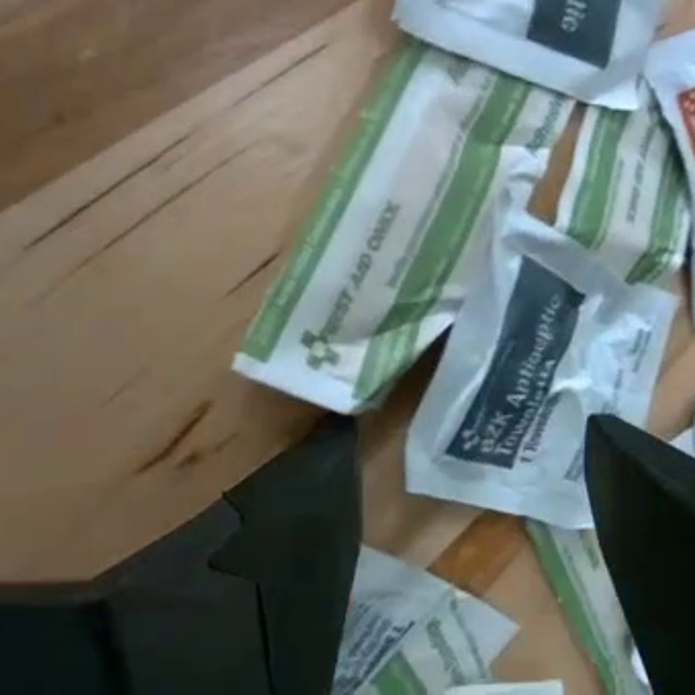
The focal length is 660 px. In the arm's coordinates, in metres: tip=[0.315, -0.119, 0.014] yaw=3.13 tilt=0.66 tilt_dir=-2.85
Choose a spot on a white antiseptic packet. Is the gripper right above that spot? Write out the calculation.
White antiseptic packet: pixel (532, 387)
Going straight down, the gripper lands at: (474, 443)
Offset right in the image ≈ 0.014 m
Offset up in the image ≈ 0.007 m
Image right, in the arm's axes = (cos(yaw), sin(yaw)) = (cos(3.13), sin(3.13)) = (-1.000, 0.012)
Image up, in the arm's axes = (-sin(yaw), cos(yaw)) = (-0.012, -1.000)
Move = offset right · image right + offset up · image up = 0.014 · (-1.000, 0.012) + 0.007 · (-0.012, -1.000) = (-0.014, -0.007) m
Target = tip + move = (0.315, -0.119) + (-0.014, -0.007) = (0.301, -0.126) m
Length of the move = √((-0.014)² + (-0.007)²) = 0.016 m
Lined up (within 0.02 m)? 0.016 < 0.02, so yes
